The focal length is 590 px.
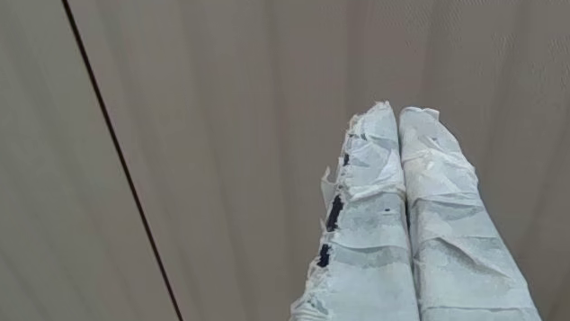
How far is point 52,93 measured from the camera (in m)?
0.366

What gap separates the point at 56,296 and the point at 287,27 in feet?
1.151

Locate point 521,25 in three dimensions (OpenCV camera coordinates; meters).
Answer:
(0.126, -0.072, 0.297)

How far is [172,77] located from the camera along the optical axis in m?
0.347

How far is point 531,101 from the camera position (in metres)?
0.330

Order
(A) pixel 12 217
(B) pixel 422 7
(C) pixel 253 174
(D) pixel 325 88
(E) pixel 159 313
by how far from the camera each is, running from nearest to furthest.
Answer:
1. (B) pixel 422 7
2. (D) pixel 325 88
3. (C) pixel 253 174
4. (A) pixel 12 217
5. (E) pixel 159 313

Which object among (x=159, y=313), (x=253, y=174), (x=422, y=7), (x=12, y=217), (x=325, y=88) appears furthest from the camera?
(x=159, y=313)

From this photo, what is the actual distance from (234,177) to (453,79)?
0.160 meters

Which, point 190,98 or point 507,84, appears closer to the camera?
point 507,84

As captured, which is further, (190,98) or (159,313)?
(159,313)

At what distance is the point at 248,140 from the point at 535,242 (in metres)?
0.227

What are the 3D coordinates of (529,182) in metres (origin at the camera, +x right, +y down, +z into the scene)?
(0.166, 0.015, 0.376)

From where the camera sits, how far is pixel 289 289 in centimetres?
48.9

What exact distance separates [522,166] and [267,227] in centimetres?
18.6

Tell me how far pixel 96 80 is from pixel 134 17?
53 mm

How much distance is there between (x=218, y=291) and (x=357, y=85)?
0.245m

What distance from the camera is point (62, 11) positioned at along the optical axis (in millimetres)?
325

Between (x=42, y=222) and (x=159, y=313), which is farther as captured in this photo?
(x=159, y=313)

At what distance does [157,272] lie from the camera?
48.8 cm

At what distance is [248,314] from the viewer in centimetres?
52.1

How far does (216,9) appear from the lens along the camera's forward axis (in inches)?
12.29

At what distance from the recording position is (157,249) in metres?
0.467

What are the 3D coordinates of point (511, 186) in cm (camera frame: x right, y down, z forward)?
(15.4, 1.8, 38.0)
